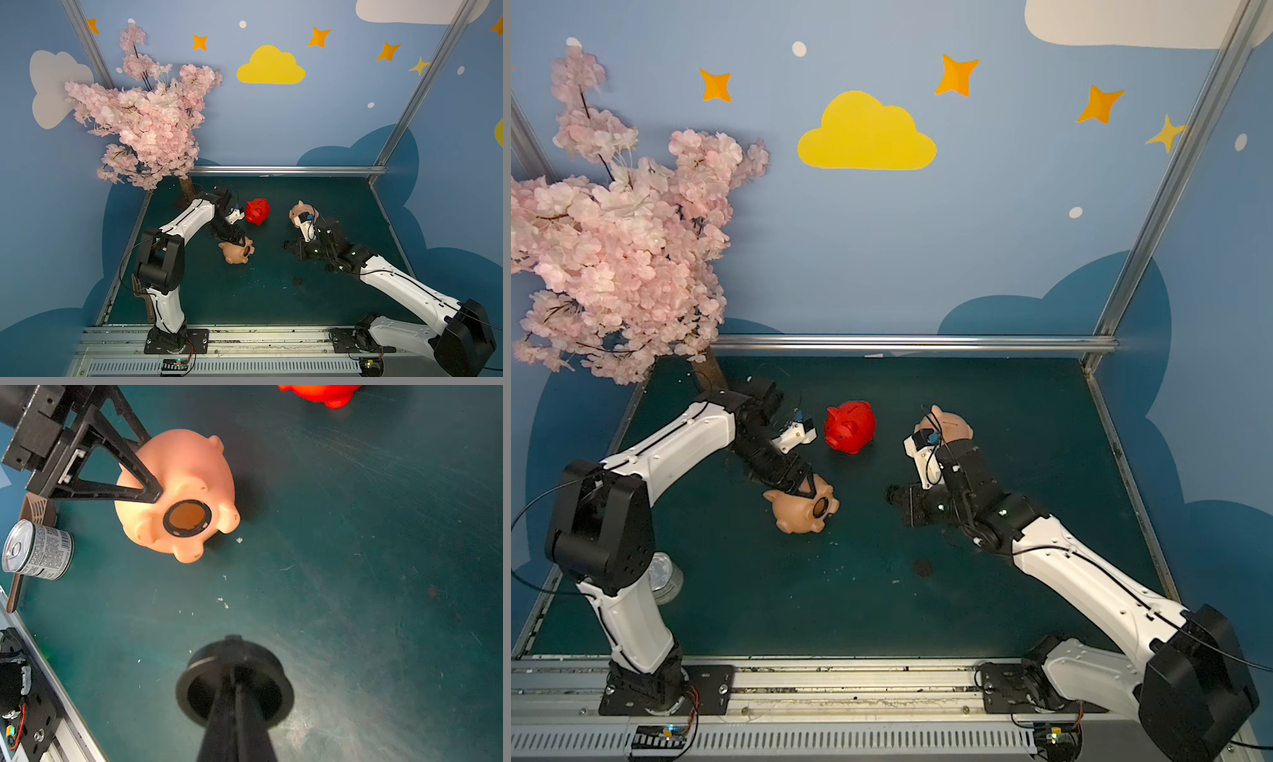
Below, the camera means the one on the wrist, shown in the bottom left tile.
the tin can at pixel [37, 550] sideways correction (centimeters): left: 27
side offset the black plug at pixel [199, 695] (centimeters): left: 1
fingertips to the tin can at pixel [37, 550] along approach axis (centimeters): 30
